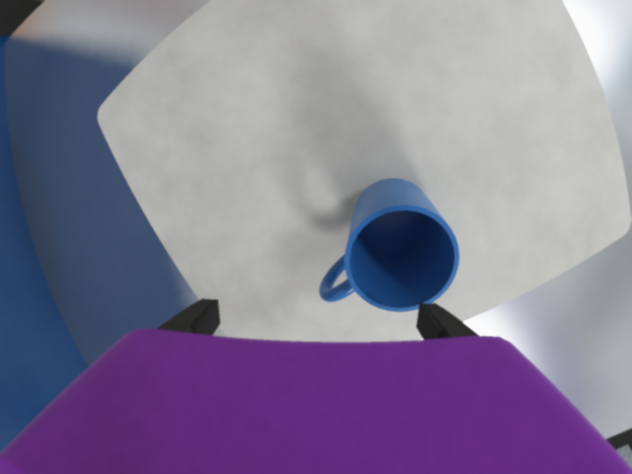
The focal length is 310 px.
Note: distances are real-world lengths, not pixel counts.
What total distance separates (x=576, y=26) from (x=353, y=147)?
24.9cm

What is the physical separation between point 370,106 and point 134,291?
1.127ft

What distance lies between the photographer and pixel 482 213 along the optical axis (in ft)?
0.79

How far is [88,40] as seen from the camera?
0.24m

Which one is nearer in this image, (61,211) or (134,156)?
(134,156)

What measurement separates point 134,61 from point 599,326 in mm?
599

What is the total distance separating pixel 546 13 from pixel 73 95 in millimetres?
505

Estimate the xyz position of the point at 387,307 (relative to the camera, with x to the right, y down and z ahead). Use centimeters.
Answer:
(4.4, 4.3, 18.4)

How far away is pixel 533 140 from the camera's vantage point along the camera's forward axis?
210 mm

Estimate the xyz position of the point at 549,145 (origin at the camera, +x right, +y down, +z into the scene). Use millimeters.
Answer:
(202, -80, 208)

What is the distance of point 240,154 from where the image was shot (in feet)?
0.85

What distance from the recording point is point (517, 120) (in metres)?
0.21

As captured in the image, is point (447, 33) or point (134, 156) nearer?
point (447, 33)

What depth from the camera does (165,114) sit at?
0.847 ft

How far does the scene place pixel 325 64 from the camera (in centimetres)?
22.3

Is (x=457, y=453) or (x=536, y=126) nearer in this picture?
(x=457, y=453)

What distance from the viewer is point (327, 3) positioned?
7.99 inches
